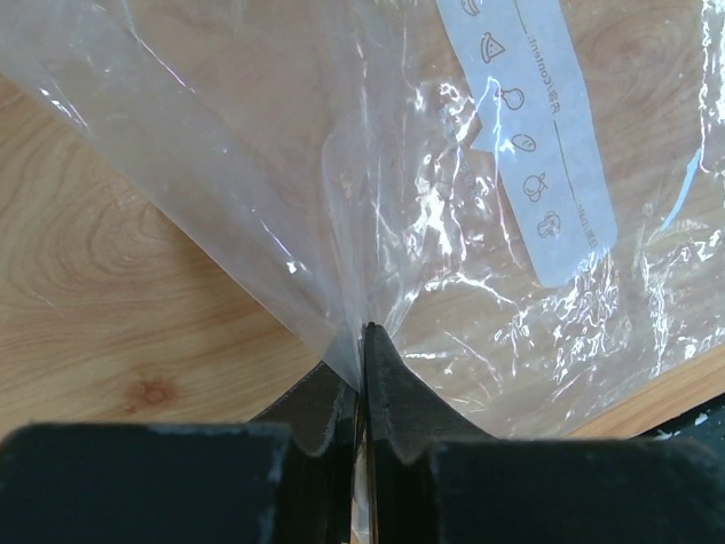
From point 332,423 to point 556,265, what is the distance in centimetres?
13.6

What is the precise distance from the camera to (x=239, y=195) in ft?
0.483

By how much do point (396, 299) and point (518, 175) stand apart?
5.9 cm

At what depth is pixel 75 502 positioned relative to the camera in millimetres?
31

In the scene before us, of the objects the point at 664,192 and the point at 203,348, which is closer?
the point at 203,348

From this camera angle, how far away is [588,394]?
0.693 ft

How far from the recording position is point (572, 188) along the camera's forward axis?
0.580 ft

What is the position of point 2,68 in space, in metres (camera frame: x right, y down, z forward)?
(-0.090, -0.051, 0.124)

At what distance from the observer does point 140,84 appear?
132 mm

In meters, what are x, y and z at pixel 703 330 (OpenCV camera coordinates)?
(0.153, 0.026, 0.218)

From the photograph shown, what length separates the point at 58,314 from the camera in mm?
145

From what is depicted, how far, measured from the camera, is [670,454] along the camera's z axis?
0.034 metres

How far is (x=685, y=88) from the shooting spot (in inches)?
6.95

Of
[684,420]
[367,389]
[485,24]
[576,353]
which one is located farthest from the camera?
[684,420]

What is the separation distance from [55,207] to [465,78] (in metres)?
0.126

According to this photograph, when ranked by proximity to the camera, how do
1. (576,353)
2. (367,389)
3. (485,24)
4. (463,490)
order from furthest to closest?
(576,353) → (485,24) → (367,389) → (463,490)

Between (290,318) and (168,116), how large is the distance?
71 mm

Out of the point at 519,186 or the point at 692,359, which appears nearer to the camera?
the point at 519,186

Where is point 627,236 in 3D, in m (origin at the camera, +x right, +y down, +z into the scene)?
(0.103, -0.014, 0.191)

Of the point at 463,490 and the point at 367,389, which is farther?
the point at 367,389

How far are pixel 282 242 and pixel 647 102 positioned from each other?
5.43 inches

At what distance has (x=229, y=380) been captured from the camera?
166 millimetres

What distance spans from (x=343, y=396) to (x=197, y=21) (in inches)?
4.16
